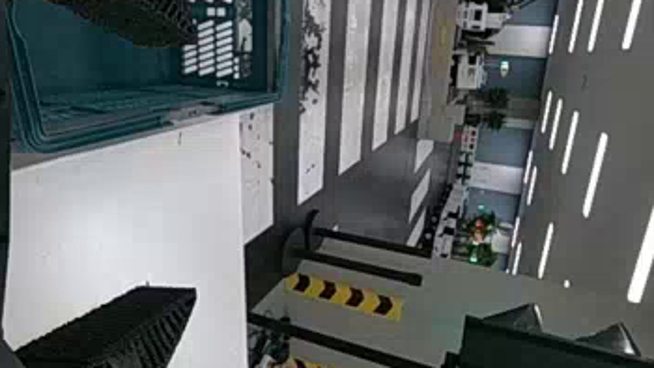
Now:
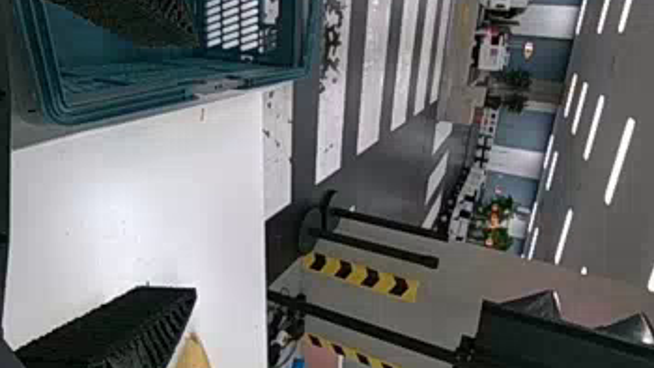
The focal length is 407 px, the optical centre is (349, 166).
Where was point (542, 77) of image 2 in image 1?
[519, 94]
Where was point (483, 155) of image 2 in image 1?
[464, 172]
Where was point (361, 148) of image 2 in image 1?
[343, 168]
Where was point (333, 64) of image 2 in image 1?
[313, 85]
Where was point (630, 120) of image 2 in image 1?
[603, 135]
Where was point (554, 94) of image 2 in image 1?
[531, 110]
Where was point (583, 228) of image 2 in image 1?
[565, 242]
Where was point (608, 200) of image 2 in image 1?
[586, 213]
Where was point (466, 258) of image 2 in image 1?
[449, 275]
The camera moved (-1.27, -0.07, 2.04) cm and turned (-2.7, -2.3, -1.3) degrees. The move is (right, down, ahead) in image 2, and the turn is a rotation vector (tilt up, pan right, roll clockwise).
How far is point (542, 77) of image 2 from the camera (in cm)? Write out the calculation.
Same point in image 1: (519, 94)
Lens distortion: small
Corrected for the turn = (519, 94) rotated by (2.7, 2.3, 1.3) degrees = (542, 77)
Parallax in x = 542 - 542 = 0 px, too small to triangulate
Depth ≈ 1344.6 cm
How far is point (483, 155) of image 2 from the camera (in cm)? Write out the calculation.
Same point in image 1: (464, 172)
Lens distortion: small
Corrected for the turn = (464, 172) rotated by (2.7, 2.3, 1.3) degrees = (482, 156)
Parallax in x = 482 - 483 = -1 px, too small to triangulate
Depth ≈ 1439.0 cm
